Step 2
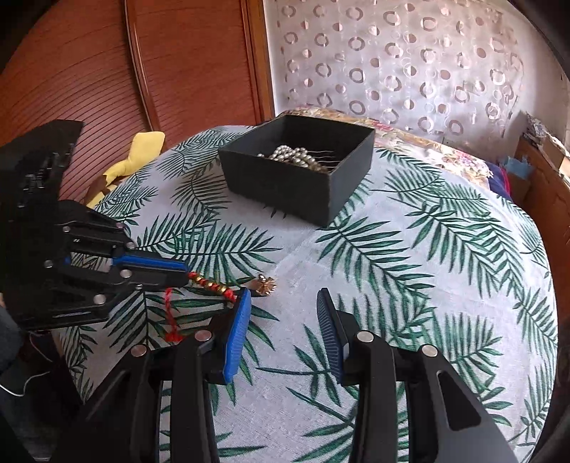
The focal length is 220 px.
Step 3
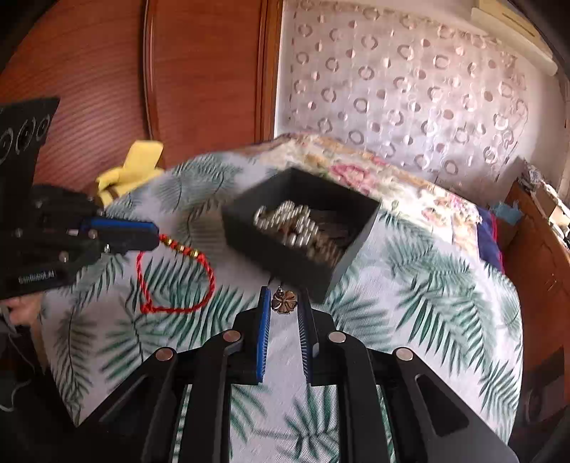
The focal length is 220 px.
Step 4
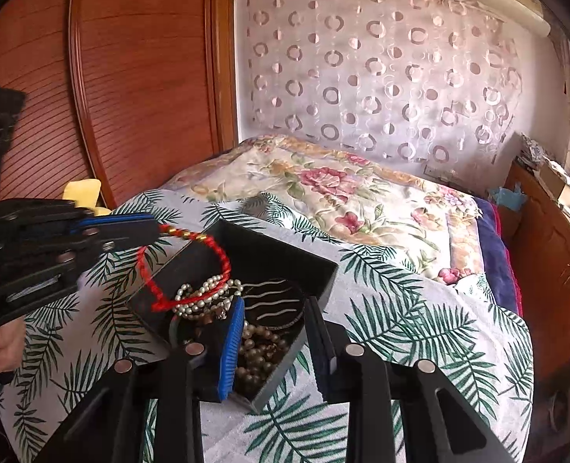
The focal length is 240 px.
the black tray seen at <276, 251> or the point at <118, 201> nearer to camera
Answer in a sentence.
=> Of the black tray seen at <276, 251> and the point at <118, 201>, nearest the camera position is the black tray seen at <276, 251>.
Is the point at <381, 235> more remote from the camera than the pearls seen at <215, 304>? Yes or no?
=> Yes
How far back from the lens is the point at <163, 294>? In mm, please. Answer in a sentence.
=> The z-distance from the camera to the point at <163, 294> is 193 millimetres.
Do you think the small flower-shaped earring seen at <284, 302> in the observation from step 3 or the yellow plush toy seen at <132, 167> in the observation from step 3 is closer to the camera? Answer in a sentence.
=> Out of the small flower-shaped earring seen at <284, 302> in the observation from step 3 and the yellow plush toy seen at <132, 167> in the observation from step 3, closest to the camera is the small flower-shaped earring.
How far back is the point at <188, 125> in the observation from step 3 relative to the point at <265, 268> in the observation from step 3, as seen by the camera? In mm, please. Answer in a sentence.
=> From the camera, the point at <188, 125> in the observation from step 3 is more distant than the point at <265, 268> in the observation from step 3 by 646 millimetres.
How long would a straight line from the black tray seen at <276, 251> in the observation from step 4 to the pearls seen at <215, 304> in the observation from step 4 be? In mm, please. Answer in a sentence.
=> The distance separating the black tray seen at <276, 251> in the observation from step 4 and the pearls seen at <215, 304> in the observation from step 4 is roughly 74 millimetres.
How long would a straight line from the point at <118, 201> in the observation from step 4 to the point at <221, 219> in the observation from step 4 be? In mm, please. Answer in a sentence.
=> The straight-line distance between the point at <118, 201> in the observation from step 4 and the point at <221, 219> in the observation from step 4 is 857 millimetres.
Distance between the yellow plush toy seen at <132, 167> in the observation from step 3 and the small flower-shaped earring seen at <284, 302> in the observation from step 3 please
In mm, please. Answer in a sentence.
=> Measured point to point, the yellow plush toy seen at <132, 167> in the observation from step 3 and the small flower-shaped earring seen at <284, 302> in the observation from step 3 are 649 millimetres apart.
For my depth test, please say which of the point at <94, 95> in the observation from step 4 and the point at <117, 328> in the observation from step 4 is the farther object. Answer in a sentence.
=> Seen from the camera, of the point at <94, 95> in the observation from step 4 and the point at <117, 328> in the observation from step 4 the further one is the point at <94, 95> in the observation from step 4.
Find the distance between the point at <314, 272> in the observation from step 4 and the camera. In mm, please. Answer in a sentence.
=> The depth of the point at <314, 272> in the observation from step 4 is 206 millimetres.
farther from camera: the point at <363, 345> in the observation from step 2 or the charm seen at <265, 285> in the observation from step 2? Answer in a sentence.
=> Of the point at <363, 345> in the observation from step 2 and the charm seen at <265, 285> in the observation from step 2, the one farther from the camera is the charm seen at <265, 285> in the observation from step 2.
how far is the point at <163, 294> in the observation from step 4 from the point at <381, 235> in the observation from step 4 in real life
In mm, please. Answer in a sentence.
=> Measured in 3D, the distance from the point at <381, 235> in the observation from step 4 to the point at <163, 294> in the observation from step 4 is 720 millimetres.
